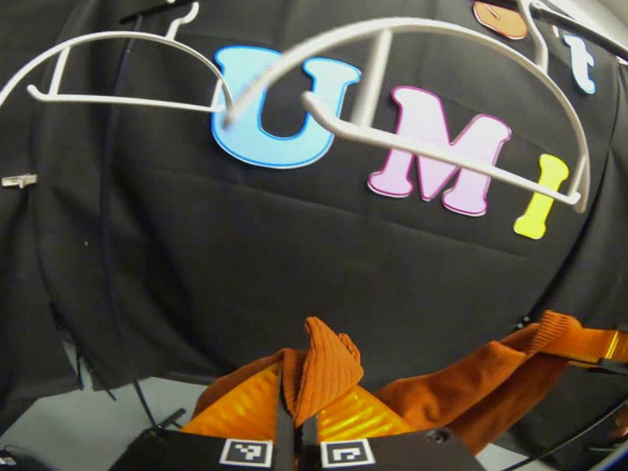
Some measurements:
Distance of pixel (111, 405) from the lens?
[A] 1675 millimetres
[B] 933 millimetres
B
Distance of pixel (280, 390) from the lens?
[A] 195 millimetres
[B] 98 millimetres
[C] 70 millimetres
[D] 139 millimetres
B
Distance of pixel (326, 305) from the lens?
[A] 799 millimetres
[B] 2300 millimetres
[C] 1356 millimetres
[D] 3900 millimetres
A
Distance of pixel (329, 16) from the lens?
[A] 311 millimetres
[B] 522 millimetres
B
Distance of pixel (381, 281) from the lens?
[A] 167 millimetres
[B] 464 millimetres
[C] 278 millimetres
[D] 772 millimetres
D
Distance of pixel (167, 396) from the lens?
[A] 1077 millimetres
[B] 282 millimetres
[C] 551 millimetres
[D] 2106 millimetres
A
please estimate depth for pixel (220, 424)
[A] 115 millimetres
[B] 75 millimetres
[C] 49 millimetres
B
What is the Euclidean distance between pixel (111, 405) and pixel (326, 305)?
[A] 826 millimetres
[B] 1212 millimetres
B
